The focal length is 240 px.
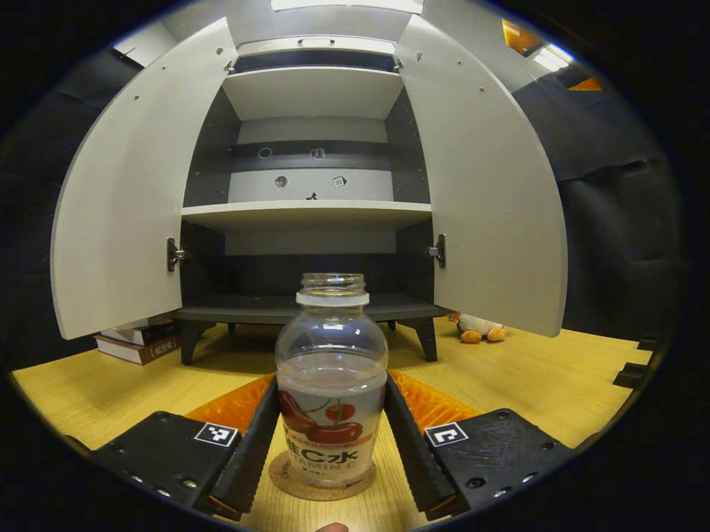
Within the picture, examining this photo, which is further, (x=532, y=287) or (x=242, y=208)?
(x=242, y=208)

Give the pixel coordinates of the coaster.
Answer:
(314, 493)

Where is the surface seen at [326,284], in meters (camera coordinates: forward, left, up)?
(0.116, 0.014, -0.010)

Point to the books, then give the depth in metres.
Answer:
(141, 342), 0.300 metres

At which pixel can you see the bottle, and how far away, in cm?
[332,384], 9.7 cm

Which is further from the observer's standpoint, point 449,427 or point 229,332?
point 229,332

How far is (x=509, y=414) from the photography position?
66 millimetres

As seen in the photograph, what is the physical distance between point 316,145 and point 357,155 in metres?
0.127

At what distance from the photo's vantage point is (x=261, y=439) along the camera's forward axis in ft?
0.243

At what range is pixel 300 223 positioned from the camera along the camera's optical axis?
1.616ft

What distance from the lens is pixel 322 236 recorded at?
623 millimetres

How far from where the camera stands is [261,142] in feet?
1.936

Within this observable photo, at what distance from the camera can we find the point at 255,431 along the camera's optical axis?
7.1 cm

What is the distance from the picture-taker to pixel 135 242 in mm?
206

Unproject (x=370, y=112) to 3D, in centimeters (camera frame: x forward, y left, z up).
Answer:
(60.8, -5.8, 55.0)

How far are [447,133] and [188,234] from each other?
0.491 metres

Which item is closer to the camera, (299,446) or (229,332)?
(299,446)

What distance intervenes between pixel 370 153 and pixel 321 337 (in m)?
0.689

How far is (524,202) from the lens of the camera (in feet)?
0.641

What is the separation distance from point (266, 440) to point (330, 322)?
7.8 cm
